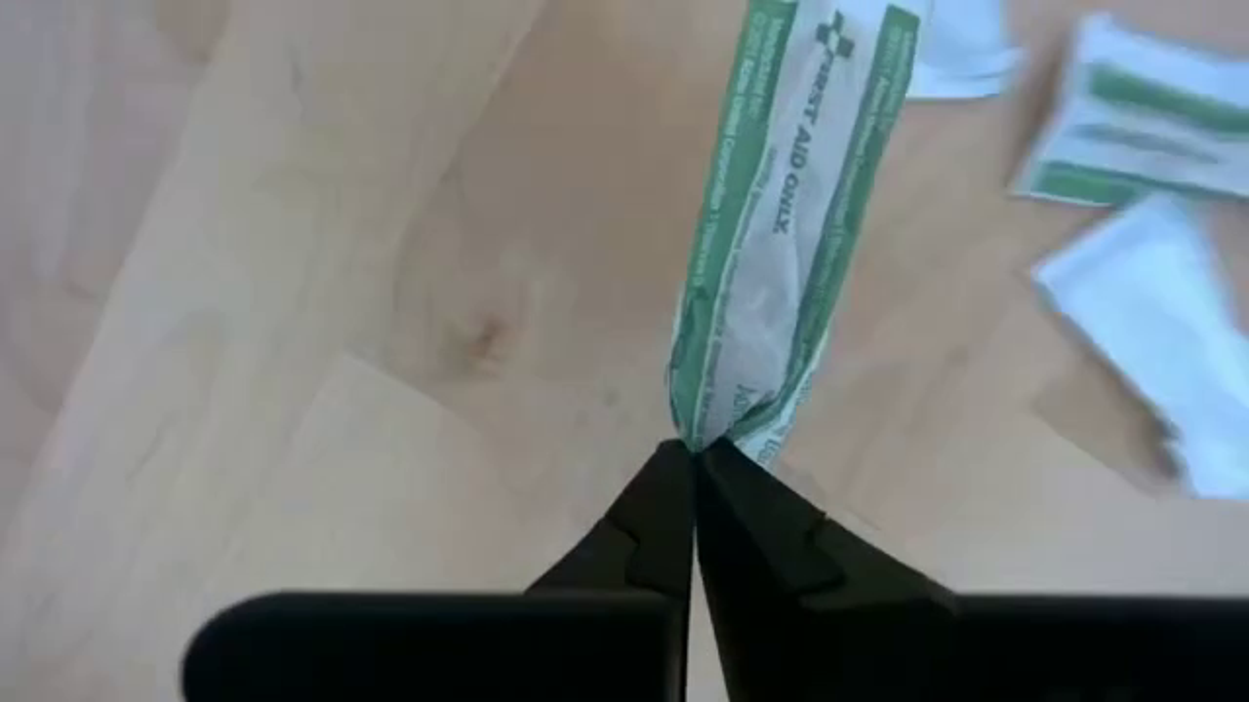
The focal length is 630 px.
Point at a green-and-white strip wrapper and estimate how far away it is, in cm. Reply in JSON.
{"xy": [826, 49], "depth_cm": 9.8}
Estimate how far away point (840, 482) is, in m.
0.16
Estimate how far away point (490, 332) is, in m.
0.14
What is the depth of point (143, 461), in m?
0.15
